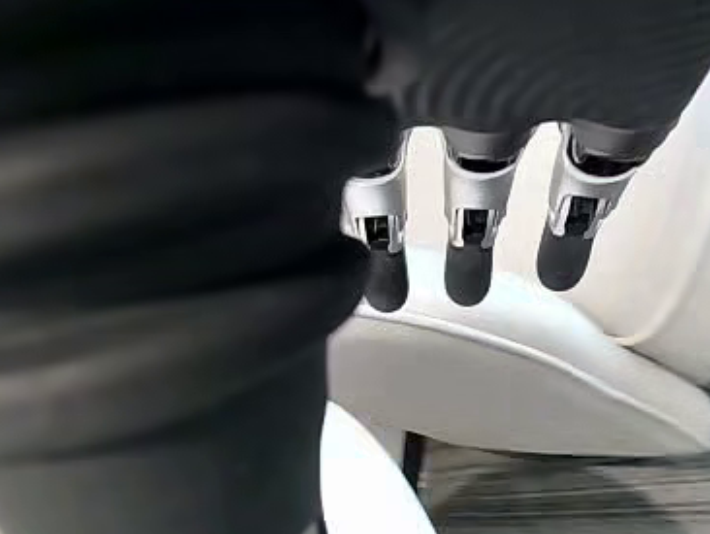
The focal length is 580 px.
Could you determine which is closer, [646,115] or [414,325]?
[646,115]

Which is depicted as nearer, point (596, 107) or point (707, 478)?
point (596, 107)

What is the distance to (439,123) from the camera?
0.249 feet

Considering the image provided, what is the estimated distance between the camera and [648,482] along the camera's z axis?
2.234ft

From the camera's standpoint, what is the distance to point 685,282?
1.331 ft

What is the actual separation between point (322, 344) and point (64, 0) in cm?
3.7

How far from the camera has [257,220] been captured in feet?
0.176

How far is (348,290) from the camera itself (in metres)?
0.063

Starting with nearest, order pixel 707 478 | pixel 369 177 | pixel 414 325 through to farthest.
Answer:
1. pixel 369 177
2. pixel 414 325
3. pixel 707 478

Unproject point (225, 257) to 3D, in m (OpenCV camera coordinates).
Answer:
(-0.011, -0.001, 0.053)

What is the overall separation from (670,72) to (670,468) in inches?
29.11

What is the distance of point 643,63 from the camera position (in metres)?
0.067

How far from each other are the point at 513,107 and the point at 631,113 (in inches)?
0.72

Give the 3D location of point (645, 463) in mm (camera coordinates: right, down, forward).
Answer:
(370, 251, 694)

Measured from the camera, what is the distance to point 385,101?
62 mm

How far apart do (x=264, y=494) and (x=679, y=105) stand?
0.244ft

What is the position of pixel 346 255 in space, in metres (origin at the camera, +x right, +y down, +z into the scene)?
(-0.001, -0.001, 0.063)

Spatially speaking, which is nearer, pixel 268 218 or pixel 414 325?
pixel 268 218

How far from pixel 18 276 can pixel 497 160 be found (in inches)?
3.51

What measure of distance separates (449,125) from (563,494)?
2.716ft

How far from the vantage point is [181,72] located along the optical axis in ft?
0.155

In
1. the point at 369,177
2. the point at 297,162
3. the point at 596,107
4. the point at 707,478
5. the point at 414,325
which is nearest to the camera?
the point at 297,162

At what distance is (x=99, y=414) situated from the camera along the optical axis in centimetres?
5.3
